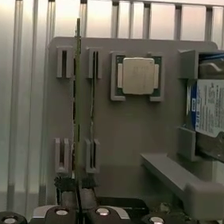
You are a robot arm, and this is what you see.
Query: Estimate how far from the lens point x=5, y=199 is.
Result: About 0.383 metres.
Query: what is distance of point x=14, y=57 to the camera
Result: About 0.373 metres.
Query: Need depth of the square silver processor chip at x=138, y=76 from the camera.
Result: About 0.379 metres.
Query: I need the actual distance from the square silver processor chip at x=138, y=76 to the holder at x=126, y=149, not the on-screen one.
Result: About 0.092 metres.
